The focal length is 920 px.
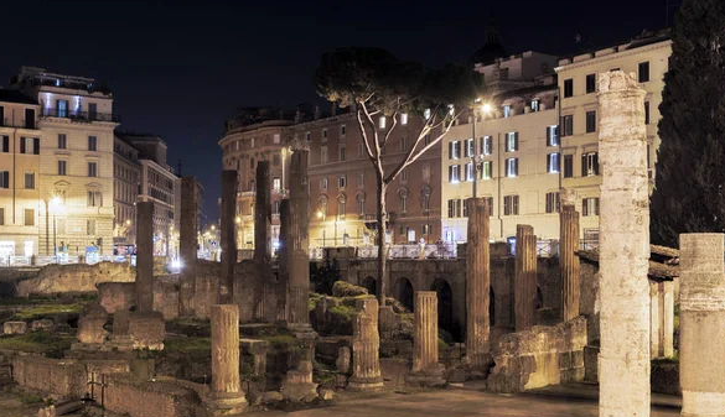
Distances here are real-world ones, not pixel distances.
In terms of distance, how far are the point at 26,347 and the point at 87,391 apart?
6154 millimetres

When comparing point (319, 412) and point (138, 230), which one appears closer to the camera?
point (319, 412)

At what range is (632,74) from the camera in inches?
431

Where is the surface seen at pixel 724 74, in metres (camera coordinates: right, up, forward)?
(11.04, 4.08, 28.22)

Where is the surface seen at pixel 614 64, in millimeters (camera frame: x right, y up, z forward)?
(11832, 6761, 43475)

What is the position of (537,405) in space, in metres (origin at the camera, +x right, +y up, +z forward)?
(3.29, -3.71, 17.37)

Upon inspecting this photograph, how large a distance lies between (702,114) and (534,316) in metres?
9.27

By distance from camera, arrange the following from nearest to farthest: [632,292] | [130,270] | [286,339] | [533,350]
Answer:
[632,292] → [533,350] → [286,339] → [130,270]

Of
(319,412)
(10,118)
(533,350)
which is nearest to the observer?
(319,412)

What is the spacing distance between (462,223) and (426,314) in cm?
3306

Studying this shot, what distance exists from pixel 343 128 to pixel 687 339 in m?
57.3

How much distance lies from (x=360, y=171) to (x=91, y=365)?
150 feet

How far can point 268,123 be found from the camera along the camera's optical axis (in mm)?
78436

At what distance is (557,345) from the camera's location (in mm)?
21003

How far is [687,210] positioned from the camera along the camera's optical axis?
93.1 ft

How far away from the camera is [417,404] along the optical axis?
1768cm

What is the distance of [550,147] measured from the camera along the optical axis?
158 feet

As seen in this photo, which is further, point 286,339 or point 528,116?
point 528,116

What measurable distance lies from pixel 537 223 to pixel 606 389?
1522 inches

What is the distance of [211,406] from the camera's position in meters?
16.7

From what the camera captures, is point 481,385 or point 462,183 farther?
point 462,183

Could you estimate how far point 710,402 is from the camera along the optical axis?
37.8 feet

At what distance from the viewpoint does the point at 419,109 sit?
37.4m
